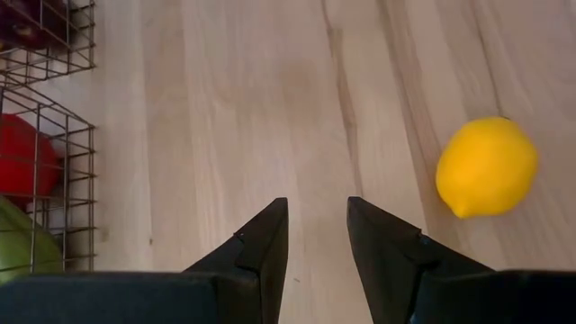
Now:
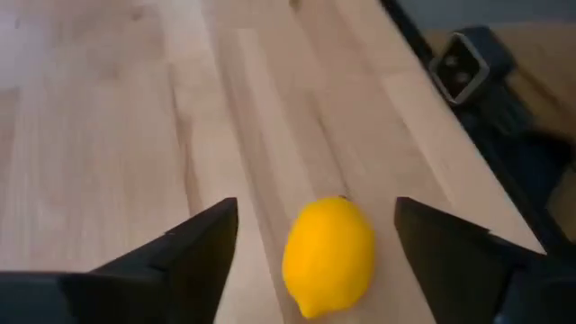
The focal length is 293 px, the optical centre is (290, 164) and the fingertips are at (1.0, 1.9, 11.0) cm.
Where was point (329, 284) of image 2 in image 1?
[489, 194]
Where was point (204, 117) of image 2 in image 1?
[356, 28]
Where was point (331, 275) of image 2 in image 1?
[494, 187]
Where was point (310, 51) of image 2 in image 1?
out of view
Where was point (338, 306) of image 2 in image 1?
[490, 212]
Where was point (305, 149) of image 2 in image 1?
[461, 67]
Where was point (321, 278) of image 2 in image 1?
[484, 188]
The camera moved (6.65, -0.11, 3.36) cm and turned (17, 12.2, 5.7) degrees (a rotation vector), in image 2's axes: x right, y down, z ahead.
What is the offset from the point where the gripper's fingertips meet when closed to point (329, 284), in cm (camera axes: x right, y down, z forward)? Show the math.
In image 1: (489, 194)
Lens distortion: small
Without the rotation = (489, 194) rotated by (-17, -12.2, -5.7) degrees = (423, 262)
Disparity in x = 423 - 329 = 94 px
Pixels from centre = 423 - 290 = 133 px
Depth = (focal length * move right - pixels from centre * move ahead) / disparity = (293 * 6.65 - 133 * 3.36) / 94 = (1948.45 - 446.88) / 94 = 1501.57 / 94 = 16.0 cm
Right of the camera = (x - centre x) * depth / focal length = (329 - 290) * 16.0 / 293 = 2.1 cm
Down from the camera = (y - centre y) * depth / focal length = (284 - 164) * 16.0 / 293 = 6.6 cm
Offset = (right, down, depth) - fingertips = (2.1, 6.6, 16.0) - (1.0, 1.9, 11.0) = (1.1, 4.7, 5.0) cm
If I closed now, would that point be between the fingertips? no
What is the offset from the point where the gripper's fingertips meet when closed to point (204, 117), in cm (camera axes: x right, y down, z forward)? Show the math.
In image 1: (356, 28)
Lens distortion: small
Without the rotation = (356, 28) rotated by (-17, -12.2, -5.7) degrees = (281, 123)
Disparity in x = 281 - 204 = 77 px
Pixels from centre = 281 - 290 = -9 px
Depth = (focal length * move right - pixels from centre * move ahead) / disparity = (293 * 6.65 - (-9) * 3.36) / 77 = (1948.45 - (-30.24)) / 77 = 1978.69 / 77 = 25.7 cm
Right of the camera = (x - centre x) * depth / focal length = (204 - 290) * 25.7 / 293 = -7.5 cm
Down from the camera = (y - centre y) * depth / focal length = (117 - 164) * 25.7 / 293 = -4.1 cm
Offset = (right, down, depth) - fingertips = (-7.5, -4.1, 25.7) - (1.0, 1.9, 11.0) = (-8.5, -6.0, 14.7) cm
If I closed now, would that point be between the fingertips? no
